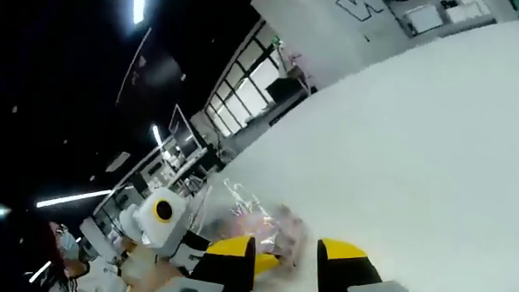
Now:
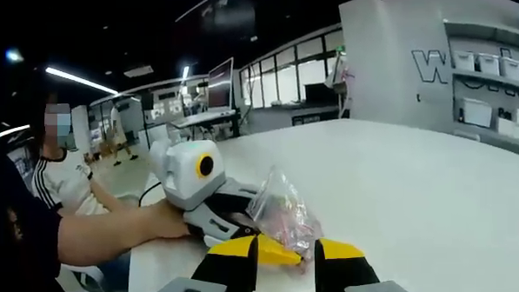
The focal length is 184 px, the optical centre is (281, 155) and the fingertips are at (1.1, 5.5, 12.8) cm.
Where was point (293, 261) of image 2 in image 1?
[274, 260]
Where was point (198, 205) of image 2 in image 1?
[177, 247]
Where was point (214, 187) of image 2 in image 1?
[185, 225]
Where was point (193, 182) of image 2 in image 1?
[161, 230]
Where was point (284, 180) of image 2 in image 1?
[238, 187]
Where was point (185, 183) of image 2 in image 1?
[154, 234]
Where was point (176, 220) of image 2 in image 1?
[170, 268]
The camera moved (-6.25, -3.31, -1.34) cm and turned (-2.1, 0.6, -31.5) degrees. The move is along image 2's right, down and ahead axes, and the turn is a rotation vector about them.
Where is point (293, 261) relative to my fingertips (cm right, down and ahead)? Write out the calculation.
Match in image 1: (274, 260)
Lens distortion: too large to triangulate
Depth ≈ 14.5 cm
Right of the camera ≈ 1.1 cm
Down from the camera ≈ 9.5 cm
From the fingertips = (right, down, depth) - fingertips = (1.1, 9.5, 14.5) - (1.1, 5.5, 12.8) = (0.0, 4.0, 1.7) cm
Between the fingers? no
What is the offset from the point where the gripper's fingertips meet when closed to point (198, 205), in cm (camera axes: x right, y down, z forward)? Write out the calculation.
Match in image 1: (177, 247)
Lens distortion: too large to triangulate
Depth ≈ 18.7 cm
Right of the camera ≈ -9.3 cm
Down from the camera ≈ 5.7 cm
From the fingertips = (right, down, depth) - fingertips = (-9.3, 5.7, 18.7) - (1.1, 5.5, 12.8) = (-10.4, 0.2, 5.9) cm
Between the fingers? no
